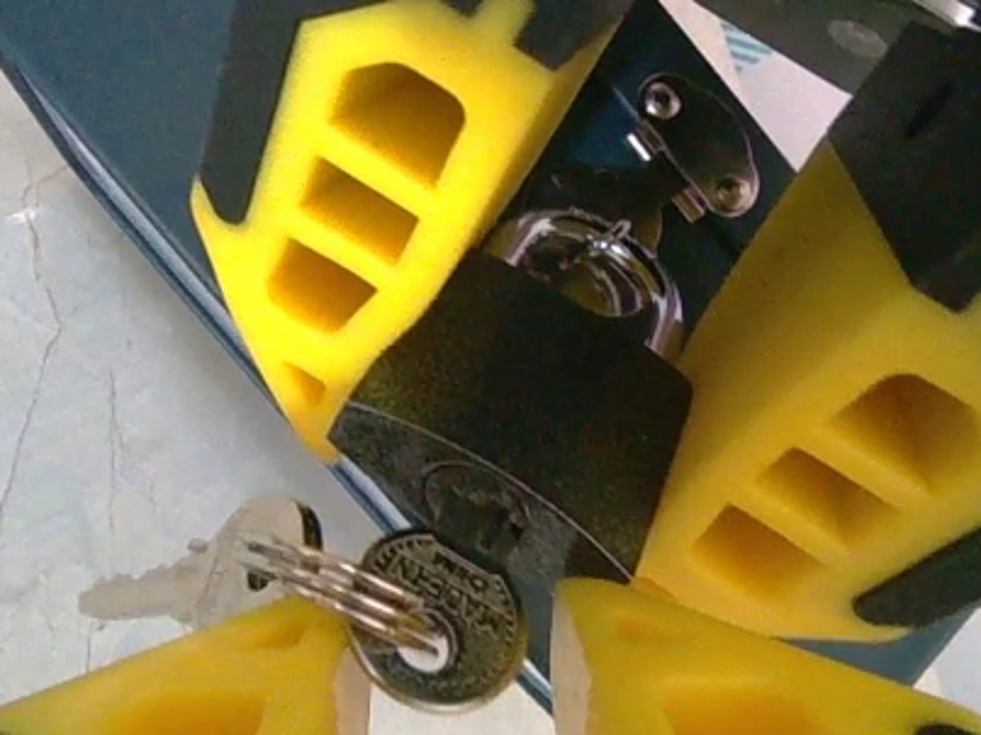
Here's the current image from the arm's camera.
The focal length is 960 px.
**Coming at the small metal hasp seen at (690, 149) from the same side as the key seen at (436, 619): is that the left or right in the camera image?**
left

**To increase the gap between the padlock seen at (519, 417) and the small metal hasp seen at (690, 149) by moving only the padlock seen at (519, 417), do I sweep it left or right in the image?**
left

